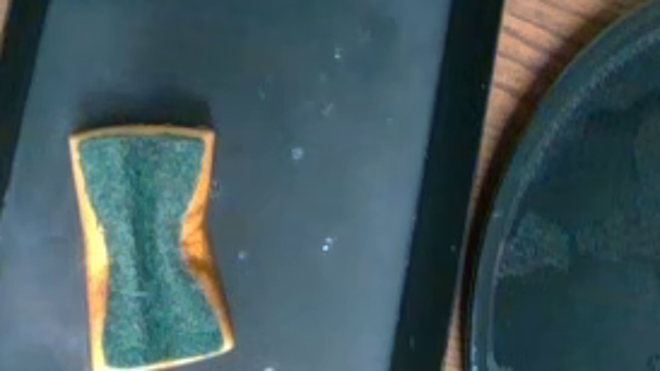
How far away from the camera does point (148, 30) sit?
324 mm

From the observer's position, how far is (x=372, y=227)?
0.347 m

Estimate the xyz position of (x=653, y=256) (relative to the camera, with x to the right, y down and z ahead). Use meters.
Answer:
(0.159, 0.035, 0.384)

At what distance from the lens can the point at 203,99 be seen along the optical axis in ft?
1.081

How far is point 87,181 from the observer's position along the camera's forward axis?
292 mm

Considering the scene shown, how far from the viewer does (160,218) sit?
0.297m

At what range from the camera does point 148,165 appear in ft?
0.959

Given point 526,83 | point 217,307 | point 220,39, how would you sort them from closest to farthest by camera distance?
point 217,307
point 220,39
point 526,83

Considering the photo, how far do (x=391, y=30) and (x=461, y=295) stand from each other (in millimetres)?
124

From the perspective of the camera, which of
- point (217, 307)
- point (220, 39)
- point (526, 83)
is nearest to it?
point (217, 307)

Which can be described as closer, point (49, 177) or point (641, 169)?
point (49, 177)

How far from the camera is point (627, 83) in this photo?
0.379 m

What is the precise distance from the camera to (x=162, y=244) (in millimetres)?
297

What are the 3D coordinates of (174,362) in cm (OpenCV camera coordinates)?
(-6.1, 6.9, 30.6)

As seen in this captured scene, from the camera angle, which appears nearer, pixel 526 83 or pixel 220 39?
pixel 220 39

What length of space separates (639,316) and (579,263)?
1.67 inches

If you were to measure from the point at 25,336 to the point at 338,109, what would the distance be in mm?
159

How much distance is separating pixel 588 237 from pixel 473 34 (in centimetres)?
11.3

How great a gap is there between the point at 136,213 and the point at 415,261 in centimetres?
12.5

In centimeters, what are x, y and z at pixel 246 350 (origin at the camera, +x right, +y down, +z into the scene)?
(-3.5, 7.0, 33.1)

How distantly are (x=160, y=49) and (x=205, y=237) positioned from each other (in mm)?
81

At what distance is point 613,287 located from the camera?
1.237 ft

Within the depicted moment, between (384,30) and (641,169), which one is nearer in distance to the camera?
(384,30)
